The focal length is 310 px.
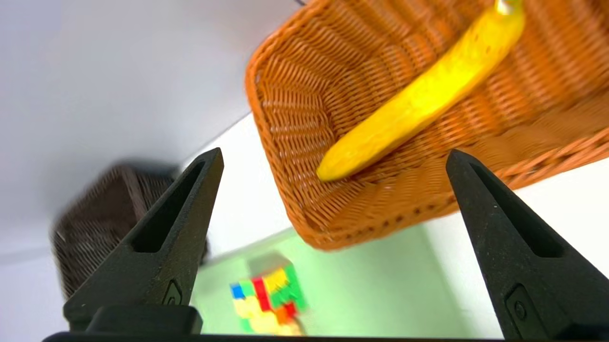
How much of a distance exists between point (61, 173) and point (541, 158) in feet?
1.637

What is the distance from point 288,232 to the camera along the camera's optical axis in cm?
38.3

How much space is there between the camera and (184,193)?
0.096 meters

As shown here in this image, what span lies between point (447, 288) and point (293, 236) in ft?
0.580

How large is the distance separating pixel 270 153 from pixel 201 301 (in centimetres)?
31.4

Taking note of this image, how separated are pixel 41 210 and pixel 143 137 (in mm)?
251

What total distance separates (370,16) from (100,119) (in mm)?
288

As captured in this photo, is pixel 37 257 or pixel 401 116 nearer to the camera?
pixel 401 116

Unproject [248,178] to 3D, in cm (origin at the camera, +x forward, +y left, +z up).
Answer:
(42.1, 8.0, -0.8)

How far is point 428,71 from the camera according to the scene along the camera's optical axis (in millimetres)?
253

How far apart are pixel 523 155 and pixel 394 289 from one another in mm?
180

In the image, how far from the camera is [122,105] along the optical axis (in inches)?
12.20

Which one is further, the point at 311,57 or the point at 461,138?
the point at 311,57

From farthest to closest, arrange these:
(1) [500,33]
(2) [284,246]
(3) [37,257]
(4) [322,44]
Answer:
(3) [37,257], (2) [284,246], (4) [322,44], (1) [500,33]

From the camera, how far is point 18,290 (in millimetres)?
649

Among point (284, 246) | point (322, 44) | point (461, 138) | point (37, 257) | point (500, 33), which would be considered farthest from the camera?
point (37, 257)

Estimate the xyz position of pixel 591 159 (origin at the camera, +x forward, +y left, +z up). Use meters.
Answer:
(0.168, -0.156, 0.007)

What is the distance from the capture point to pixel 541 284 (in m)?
0.066

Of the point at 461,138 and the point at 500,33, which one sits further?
the point at 461,138

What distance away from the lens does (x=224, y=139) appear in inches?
17.47

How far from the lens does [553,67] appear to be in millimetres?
236

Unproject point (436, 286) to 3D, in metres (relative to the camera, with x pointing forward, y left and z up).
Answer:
(0.289, -0.122, -0.107)

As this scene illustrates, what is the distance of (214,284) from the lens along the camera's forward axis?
0.459 meters
